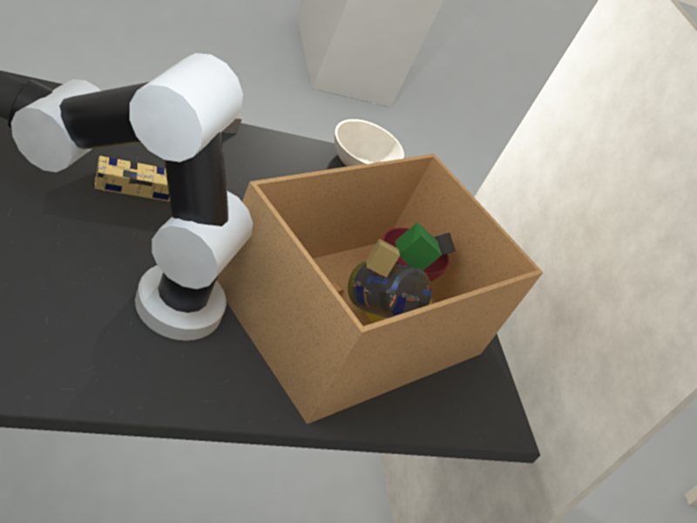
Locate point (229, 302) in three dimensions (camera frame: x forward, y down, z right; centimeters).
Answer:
(130.7, 6.6, -19.3)

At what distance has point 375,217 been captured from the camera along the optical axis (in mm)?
1481

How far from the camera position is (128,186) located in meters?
1.39

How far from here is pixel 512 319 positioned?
5.663ft

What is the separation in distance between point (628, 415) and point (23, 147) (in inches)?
42.00

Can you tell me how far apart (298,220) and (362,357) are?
1.008 ft

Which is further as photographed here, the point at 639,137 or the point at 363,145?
the point at 363,145

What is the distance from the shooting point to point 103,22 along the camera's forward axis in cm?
321.3

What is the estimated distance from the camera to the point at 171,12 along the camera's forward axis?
345.9 centimetres

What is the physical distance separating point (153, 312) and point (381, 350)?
344 millimetres

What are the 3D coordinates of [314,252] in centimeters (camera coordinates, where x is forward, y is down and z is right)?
(144.8, -1.6, -6.0)

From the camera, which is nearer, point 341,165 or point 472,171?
point 341,165

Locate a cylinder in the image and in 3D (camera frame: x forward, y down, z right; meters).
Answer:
(445, 243), at (1.372, -0.031, 0.166)

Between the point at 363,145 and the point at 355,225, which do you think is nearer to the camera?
the point at 355,225

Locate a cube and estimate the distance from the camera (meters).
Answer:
(418,247), 1.276 meters

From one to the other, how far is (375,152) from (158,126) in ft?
2.67

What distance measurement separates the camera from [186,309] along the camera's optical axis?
1.21 metres

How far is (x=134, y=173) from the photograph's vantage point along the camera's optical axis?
1.39 metres

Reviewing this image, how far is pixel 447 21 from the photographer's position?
14.763 feet
